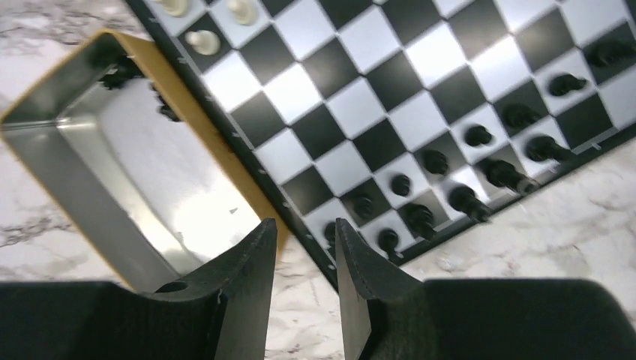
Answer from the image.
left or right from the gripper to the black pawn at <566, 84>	Right
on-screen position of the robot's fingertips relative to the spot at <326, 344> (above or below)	Above
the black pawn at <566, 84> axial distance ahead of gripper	105 millimeters
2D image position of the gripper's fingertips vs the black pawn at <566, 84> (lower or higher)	Lower
